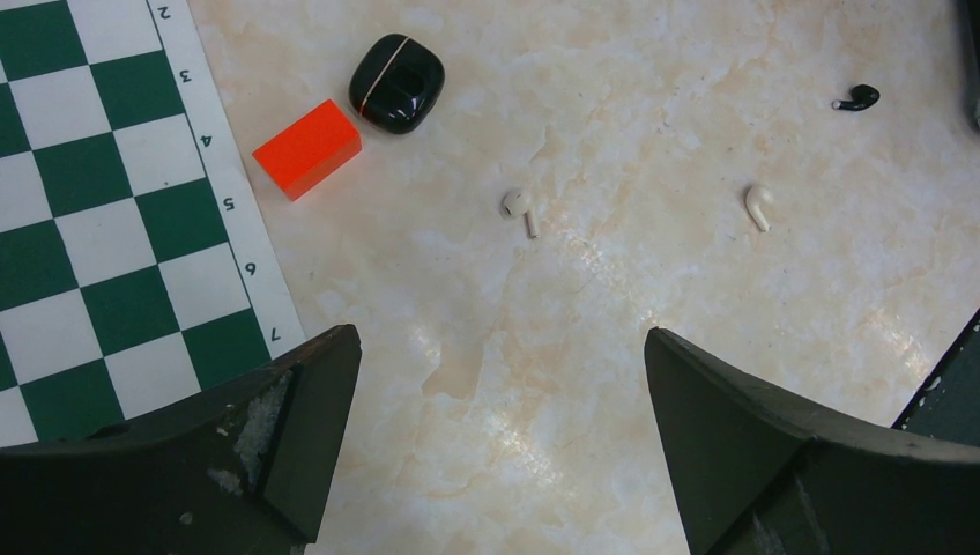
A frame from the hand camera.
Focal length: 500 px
Tell me the sideways offset of the orange block seen at (x=318, y=143) relative to the end effector. I need it in mm. left 94
Compute the distance along the gripper's forward axis from the finger tips to the orange block seen at (x=318, y=143). I need it in mm. Leave out the unit. 139
